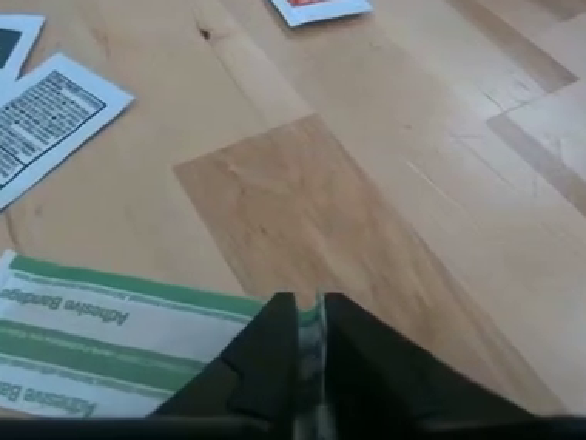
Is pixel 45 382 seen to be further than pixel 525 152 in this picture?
No

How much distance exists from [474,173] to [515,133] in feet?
0.06

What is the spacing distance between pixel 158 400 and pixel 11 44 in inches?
3.64

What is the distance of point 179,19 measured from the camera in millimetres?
126

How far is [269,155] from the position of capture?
107 mm

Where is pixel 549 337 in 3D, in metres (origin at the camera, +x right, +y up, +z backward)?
(0.046, -0.021, -0.091)

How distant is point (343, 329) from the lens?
88 mm

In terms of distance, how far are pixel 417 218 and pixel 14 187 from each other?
0.08 m

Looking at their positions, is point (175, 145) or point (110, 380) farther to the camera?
point (175, 145)

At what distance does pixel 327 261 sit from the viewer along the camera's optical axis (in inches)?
3.74

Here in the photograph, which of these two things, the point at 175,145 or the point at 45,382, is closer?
the point at 45,382

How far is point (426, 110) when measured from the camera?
118 mm

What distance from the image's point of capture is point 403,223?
0.332 ft

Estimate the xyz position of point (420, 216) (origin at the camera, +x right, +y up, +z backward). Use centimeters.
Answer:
(2.5, 0.1, -10.3)

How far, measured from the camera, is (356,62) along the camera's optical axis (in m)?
0.13

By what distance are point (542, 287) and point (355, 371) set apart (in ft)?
0.14

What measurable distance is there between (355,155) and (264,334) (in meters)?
0.05

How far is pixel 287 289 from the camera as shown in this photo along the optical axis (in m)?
0.09

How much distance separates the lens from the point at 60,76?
0.11m

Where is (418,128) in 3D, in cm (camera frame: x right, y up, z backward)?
(2.8, 2.0, -11.5)

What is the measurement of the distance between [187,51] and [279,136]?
0.03 metres
